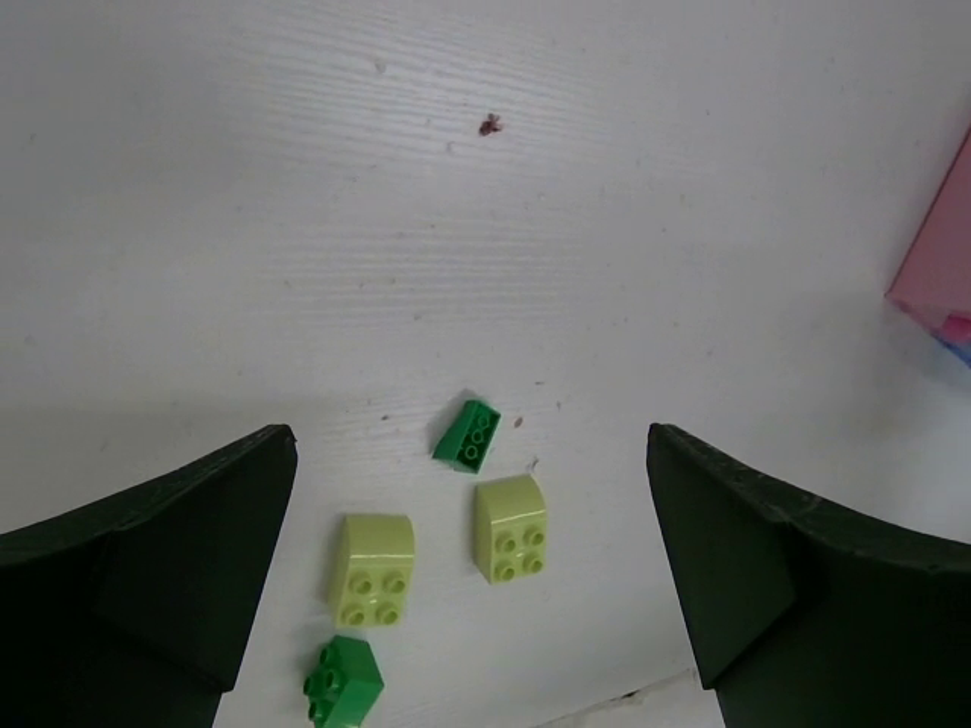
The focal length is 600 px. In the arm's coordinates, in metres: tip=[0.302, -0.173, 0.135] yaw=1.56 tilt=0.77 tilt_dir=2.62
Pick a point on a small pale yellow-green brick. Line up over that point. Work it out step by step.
Small pale yellow-green brick: pixel (369, 587)
Spot straight below the gripper: (355, 349)
Gap right in the picture ≈ -0.005 m, after correcting for the viewing angle (in raw pixels, the point is right of the landing spot)
Gap up in the picture ≈ -0.106 m
Picture right, in the arm's axes = (cos(yaw), sin(yaw)) = (cos(1.56), sin(1.56)) = (0.011, 1.000)
Picture up, in the arm's axes = (-sin(yaw), cos(yaw)) = (-1.000, 0.011)
Move = gap right × picture right + gap up × picture up = -0.005 × (0.011, 1.000) + (-0.106) × (-1.000, 0.011) = (0.106, -0.006) m
Goal = tip + move = (0.302, -0.173) + (0.106, -0.006) = (0.408, -0.179) m
Distance to move = √(0.106² + (-0.006)²) = 0.106 m
Lined up to begin with (within 0.02 m)? 0.106 ≥ 0.02, so no
